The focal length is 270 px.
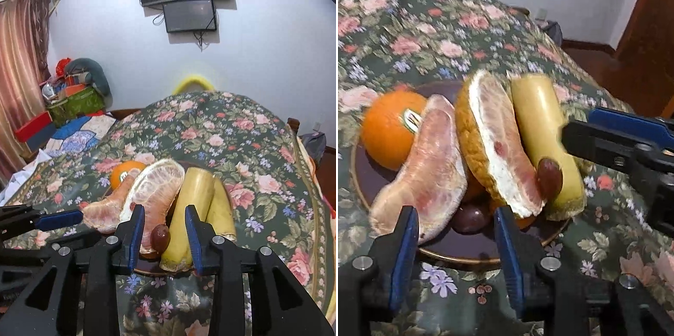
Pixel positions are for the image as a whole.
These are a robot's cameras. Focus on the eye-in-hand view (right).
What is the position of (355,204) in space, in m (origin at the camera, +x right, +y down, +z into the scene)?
(-0.108, 0.029, 0.170)

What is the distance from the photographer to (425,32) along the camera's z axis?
376mm

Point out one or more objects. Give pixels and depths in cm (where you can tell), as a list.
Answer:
- dark plate (386, 178)
- peeled pomelo segment (425, 166): 15.9 cm
- orange (389, 131): 16.3 cm
- small reddish-brown fruit (551, 175): 17.2 cm

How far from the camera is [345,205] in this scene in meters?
0.166

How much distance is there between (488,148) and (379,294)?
105mm

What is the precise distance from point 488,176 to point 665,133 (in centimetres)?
10.8

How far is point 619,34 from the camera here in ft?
6.416

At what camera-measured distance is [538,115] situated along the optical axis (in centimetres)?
19.5

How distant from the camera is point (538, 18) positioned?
1610mm

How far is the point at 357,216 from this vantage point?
165 millimetres

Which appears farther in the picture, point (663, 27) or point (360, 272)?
point (663, 27)

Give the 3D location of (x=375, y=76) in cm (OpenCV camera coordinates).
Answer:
(-16.5, -11.7, 29.4)

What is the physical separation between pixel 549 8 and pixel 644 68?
92.3 centimetres

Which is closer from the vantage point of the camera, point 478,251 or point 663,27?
point 478,251

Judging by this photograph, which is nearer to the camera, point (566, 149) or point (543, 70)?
point (566, 149)

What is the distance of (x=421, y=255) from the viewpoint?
0.171m

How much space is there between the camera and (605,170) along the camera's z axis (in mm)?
274

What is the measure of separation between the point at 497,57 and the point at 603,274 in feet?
1.051
